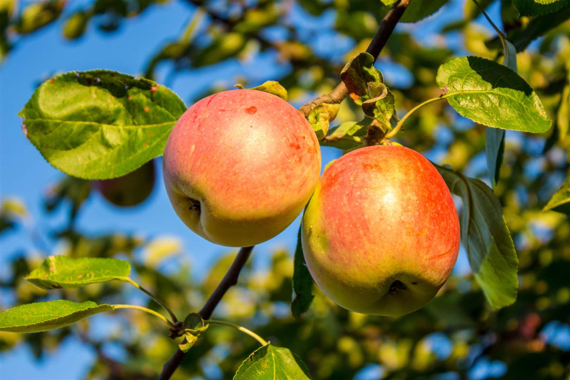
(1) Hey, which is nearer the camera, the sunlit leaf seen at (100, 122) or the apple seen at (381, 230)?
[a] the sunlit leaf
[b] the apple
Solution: b
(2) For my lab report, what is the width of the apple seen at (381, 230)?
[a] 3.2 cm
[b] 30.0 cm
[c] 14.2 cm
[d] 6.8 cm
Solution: d
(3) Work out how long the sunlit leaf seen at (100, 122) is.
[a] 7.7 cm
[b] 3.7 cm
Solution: a
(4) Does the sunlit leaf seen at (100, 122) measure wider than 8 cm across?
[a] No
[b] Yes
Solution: a
